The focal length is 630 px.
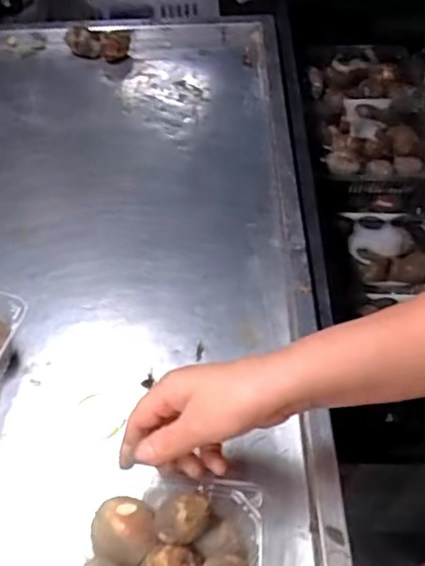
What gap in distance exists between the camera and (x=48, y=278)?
23.30 inches

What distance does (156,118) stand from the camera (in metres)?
0.714

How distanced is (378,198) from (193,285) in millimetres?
346

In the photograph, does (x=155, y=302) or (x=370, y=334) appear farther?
(x=155, y=302)

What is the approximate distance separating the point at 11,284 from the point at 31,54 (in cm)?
34.1

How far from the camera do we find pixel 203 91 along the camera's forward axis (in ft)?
2.374

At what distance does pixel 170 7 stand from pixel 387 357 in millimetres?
1149

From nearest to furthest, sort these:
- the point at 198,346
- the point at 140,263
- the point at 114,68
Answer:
the point at 198,346, the point at 140,263, the point at 114,68

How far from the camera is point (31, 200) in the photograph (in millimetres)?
655

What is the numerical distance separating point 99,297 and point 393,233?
40.0 cm

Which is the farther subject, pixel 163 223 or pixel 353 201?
pixel 353 201

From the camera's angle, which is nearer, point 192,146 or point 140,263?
point 140,263

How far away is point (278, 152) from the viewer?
0.656 metres

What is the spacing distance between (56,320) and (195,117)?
0.295 meters

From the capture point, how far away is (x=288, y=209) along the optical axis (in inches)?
24.32

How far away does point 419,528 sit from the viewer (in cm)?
108.5

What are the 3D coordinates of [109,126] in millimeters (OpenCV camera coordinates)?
(-116, -176, 707)

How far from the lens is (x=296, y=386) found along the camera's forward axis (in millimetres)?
394

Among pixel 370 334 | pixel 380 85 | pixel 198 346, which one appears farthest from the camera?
pixel 380 85

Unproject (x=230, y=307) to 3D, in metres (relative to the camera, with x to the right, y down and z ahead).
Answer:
(0.016, 0.022, 0.568)

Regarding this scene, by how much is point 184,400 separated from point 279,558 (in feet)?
0.472

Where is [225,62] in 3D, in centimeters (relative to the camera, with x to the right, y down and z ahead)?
(1.6, -26.3, 75.2)

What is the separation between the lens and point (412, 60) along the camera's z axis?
0.877m
